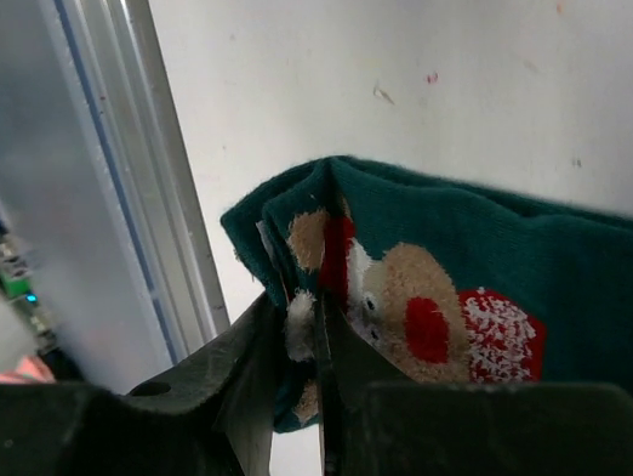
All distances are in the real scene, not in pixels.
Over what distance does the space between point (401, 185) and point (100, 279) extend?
323 mm

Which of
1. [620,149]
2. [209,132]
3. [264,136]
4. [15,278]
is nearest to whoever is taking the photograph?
[620,149]

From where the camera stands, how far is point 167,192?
226 mm

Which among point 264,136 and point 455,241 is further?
point 264,136

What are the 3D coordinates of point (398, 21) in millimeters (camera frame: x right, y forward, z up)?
(19, 109, 49)

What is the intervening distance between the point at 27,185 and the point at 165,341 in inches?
9.77

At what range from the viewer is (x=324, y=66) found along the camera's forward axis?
0.425ft

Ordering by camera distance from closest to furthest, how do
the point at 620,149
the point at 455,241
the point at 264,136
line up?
the point at 620,149
the point at 455,241
the point at 264,136

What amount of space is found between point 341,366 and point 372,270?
0.048 metres

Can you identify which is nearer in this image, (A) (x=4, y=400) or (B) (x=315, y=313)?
(A) (x=4, y=400)

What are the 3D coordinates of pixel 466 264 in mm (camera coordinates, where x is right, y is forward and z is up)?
(35, 110, -6)

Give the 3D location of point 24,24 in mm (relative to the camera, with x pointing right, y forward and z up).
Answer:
(-177, 285, 129)

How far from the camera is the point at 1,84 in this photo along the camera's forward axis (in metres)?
0.379

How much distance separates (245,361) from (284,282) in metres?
0.041

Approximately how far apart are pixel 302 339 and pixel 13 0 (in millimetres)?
288

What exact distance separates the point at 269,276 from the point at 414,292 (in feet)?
0.124

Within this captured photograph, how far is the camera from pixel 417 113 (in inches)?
4.50

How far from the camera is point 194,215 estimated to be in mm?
223

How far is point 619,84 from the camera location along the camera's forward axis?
0.083 metres

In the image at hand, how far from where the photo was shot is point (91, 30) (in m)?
0.220

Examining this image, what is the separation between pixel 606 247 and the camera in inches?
3.48

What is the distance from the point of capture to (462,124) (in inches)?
4.21

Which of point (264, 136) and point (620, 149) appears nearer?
point (620, 149)
